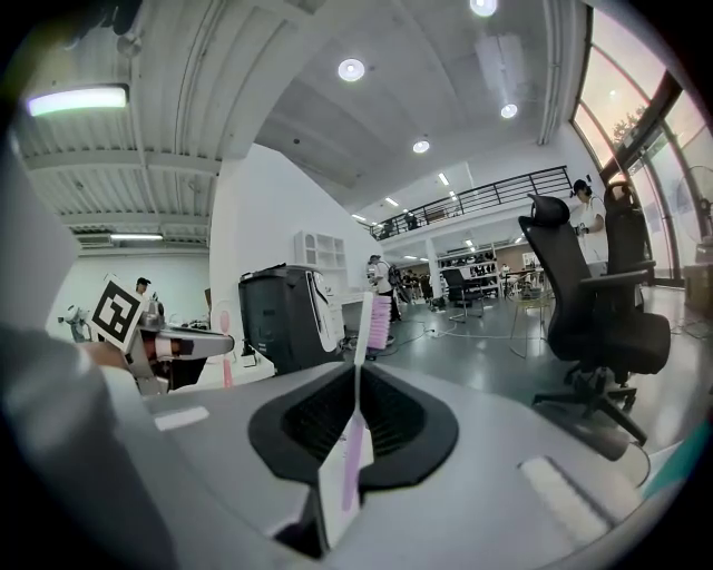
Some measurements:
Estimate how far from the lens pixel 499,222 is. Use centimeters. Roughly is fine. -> 410 cm
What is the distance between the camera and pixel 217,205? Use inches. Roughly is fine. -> 49 in
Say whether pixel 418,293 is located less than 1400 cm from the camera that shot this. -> Yes
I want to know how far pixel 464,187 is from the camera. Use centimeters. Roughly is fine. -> 579 cm
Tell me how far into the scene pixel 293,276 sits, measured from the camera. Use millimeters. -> 1269 mm
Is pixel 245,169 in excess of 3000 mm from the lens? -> No
